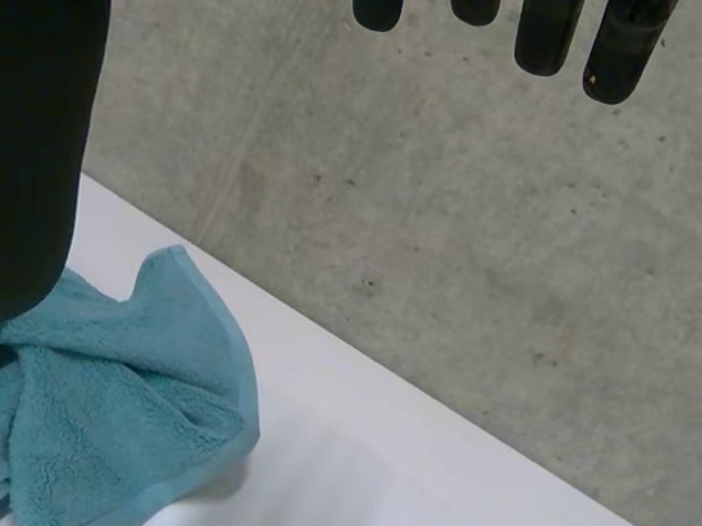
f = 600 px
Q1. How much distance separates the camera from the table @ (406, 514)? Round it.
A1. 21 inches

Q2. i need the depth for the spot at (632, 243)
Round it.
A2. 24 inches

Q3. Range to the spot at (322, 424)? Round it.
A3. 23 inches

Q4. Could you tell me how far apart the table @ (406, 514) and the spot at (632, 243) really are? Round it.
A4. 14 inches

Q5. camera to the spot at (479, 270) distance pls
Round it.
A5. 26 inches

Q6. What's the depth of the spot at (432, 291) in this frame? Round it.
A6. 27 inches

